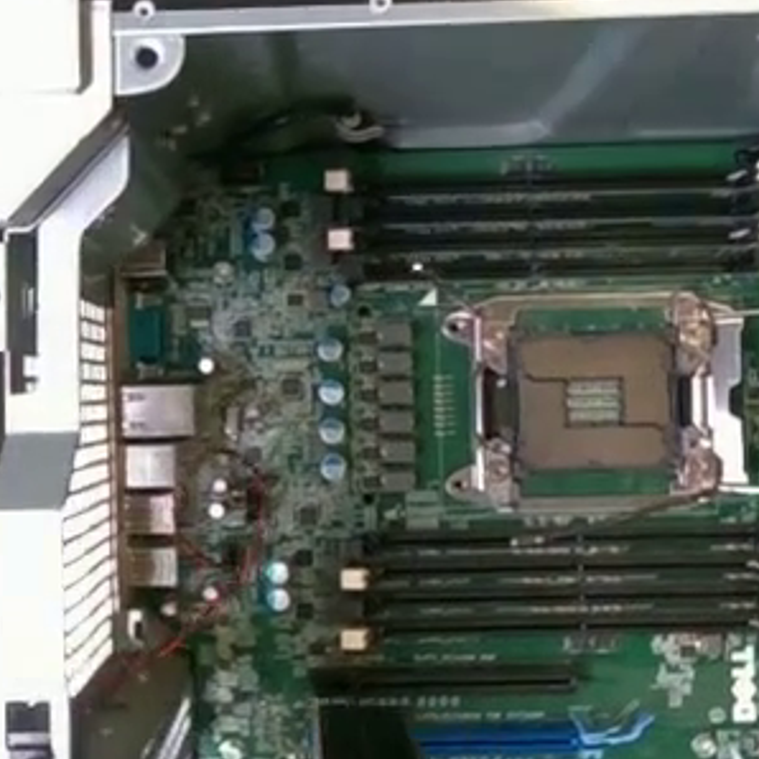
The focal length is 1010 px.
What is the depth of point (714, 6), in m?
0.206
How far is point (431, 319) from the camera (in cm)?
35.8
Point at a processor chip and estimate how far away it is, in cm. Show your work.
Location: (597, 396)
Endpoints: (519, 404), (674, 399)
Size in the image = sqrt((674 - 519)^2 + (404 - 399)^2) = 155 px
Physical size: about 5.4 cm
Distance from the camera = focal length * physical size / size in the image = 1010 * 5.4 / 155 = 35.2 cm
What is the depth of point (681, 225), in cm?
35.3
